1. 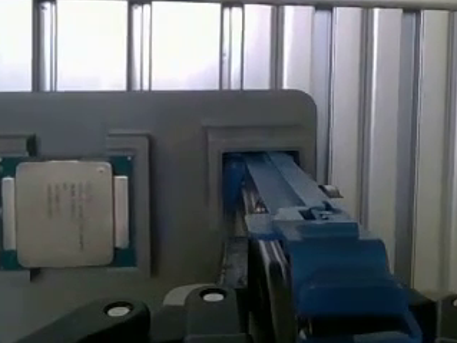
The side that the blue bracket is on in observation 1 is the right.
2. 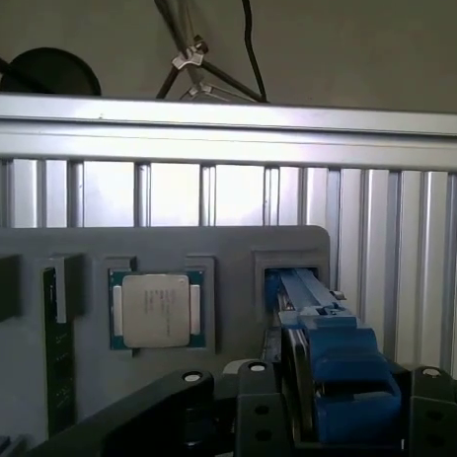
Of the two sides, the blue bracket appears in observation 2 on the right.
